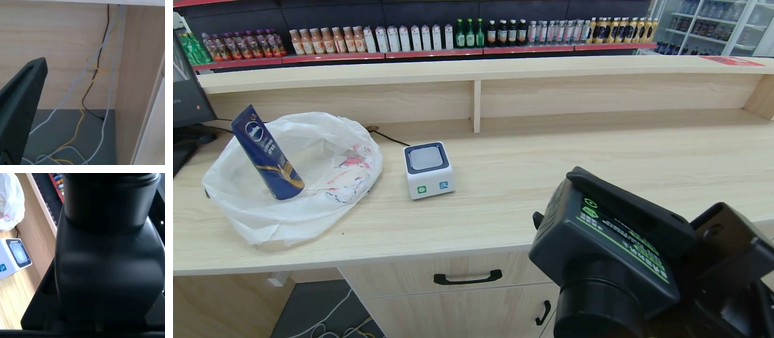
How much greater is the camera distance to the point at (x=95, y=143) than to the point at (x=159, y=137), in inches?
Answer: About 22.8 inches.
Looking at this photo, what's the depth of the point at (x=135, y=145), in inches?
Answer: About 22.1 inches.
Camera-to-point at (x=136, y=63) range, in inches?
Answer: That's 22.8 inches.
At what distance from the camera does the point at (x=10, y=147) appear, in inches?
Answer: Looks like 3.6 inches.
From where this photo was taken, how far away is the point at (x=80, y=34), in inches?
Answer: Approximately 33.2 inches.
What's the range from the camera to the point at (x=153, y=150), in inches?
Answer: Maybe 21.8 inches.
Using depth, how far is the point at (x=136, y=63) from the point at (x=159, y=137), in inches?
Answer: I'd say 7.6 inches.
